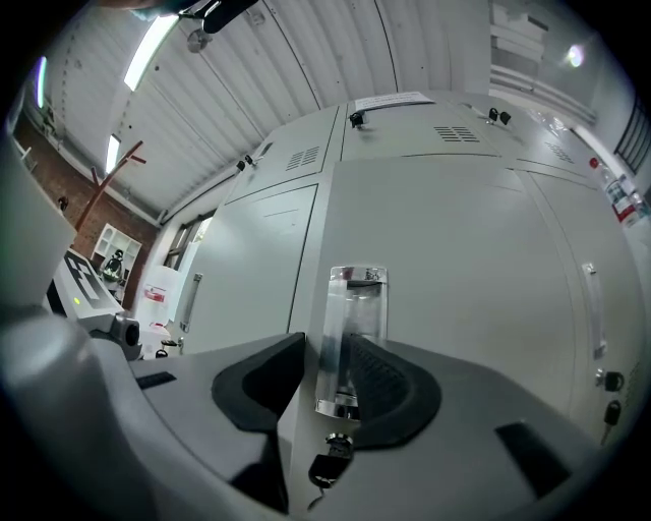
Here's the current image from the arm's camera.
### The surface at <204, 320> vs the handle at <355, 306>, which is nearer the lens?
the handle at <355, 306>

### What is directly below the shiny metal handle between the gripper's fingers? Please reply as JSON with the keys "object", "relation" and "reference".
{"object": "lock with keys", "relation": "below", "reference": "shiny metal handle"}

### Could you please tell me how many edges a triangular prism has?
A triangular prism has nine edges.

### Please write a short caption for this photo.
Robot gripper reaching for a locker handle

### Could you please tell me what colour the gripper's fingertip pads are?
The gripper's fingertip pads are black.

